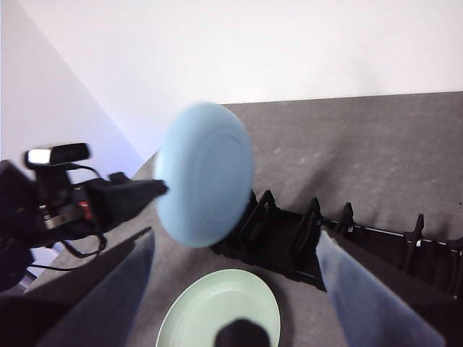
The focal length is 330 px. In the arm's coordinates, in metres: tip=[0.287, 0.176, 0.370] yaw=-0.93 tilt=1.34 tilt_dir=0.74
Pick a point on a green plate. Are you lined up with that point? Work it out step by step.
Green plate: pixel (217, 311)
Going straight down, the gripper lands: below the picture
Error right in the picture ~ -0.165 m
Error up in the picture ~ 0.203 m
Picture right, in the arm's axes = (cos(yaw), sin(yaw)) = (cos(-0.93), sin(-0.93)) = (0.598, -0.802)
Picture up, in the arm's axes = (-sin(yaw), cos(yaw)) = (0.802, 0.598)
Move = error right * picture right + error up * picture up = -0.165 * (0.598, -0.802) + 0.203 * (0.802, 0.598) = (0.064, 0.254) m
New position = tip + move = (0.287, 0.176) + (0.064, 0.254) = (0.351, 0.430) m
Length of the move = sqrt(0.064**2 + 0.254**2) = 0.262 m
Lined up (within 0.02 m)? 0.262 >= 0.02, so no
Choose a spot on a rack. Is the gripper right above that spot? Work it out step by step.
Rack: pixel (289, 246)
Going straight down, the gripper lands: below the picture
Error right in the picture ~ -0.023 m
Error up in the picture ~ 0.244 m
Picture right, in the arm's axes = (cos(yaw), sin(yaw)) = (cos(-0.93), sin(-0.93)) = (0.598, -0.802)
Picture up, in the arm's axes = (-sin(yaw), cos(yaw)) = (0.802, 0.598)
Move = error right * picture right + error up * picture up = -0.023 * (0.598, -0.802) + 0.244 * (0.802, 0.598) = (0.182, 0.164) m
New position = tip + move = (0.287, 0.176) + (0.182, 0.164) = (0.469, 0.340) m
Length of the move = sqrt(0.182**2 + 0.164**2) = 0.245 m
Lined up (within 0.02 m)? 0.245 >= 0.02, so no
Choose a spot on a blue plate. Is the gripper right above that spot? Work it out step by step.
Blue plate: pixel (206, 174)
Going straight down, the gripper lands: below the picture
Error right in the picture ~ -0.086 m
Error up in the picture ~ 0.235 m
Picture right, in the arm's axes = (cos(yaw), sin(yaw)) = (cos(-0.93), sin(-0.93)) = (0.598, -0.802)
Picture up, in the arm's axes = (-sin(yaw), cos(yaw)) = (0.802, 0.598)
Move = error right * picture right + error up * picture up = -0.086 * (0.598, -0.802) + 0.235 * (0.802, 0.598) = (0.137, 0.210) m
New position = tip + move = (0.287, 0.176) + (0.137, 0.210) = (0.424, 0.386) m
Length of the move = sqrt(0.137**2 + 0.210**2) = 0.251 m
Lined up (within 0.02 m)? 0.251 >= 0.02, so no
